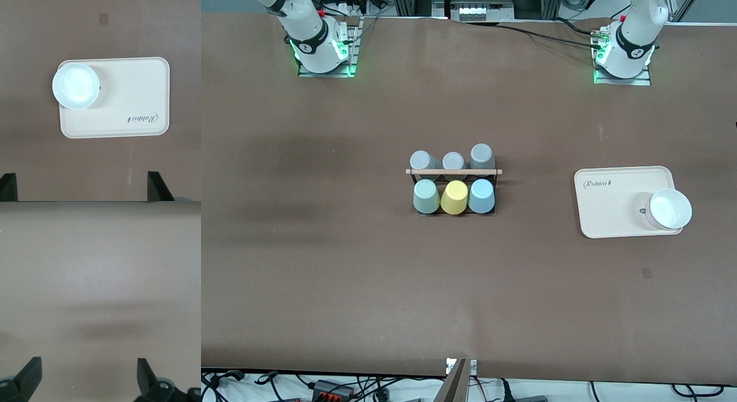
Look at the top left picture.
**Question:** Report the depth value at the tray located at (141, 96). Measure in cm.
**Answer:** about 61.8 cm

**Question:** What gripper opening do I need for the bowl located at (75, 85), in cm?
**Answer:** about 12.0 cm

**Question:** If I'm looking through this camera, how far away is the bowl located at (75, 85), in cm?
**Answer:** about 59.3 cm

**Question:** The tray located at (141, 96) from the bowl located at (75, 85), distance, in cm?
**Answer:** about 18.4 cm

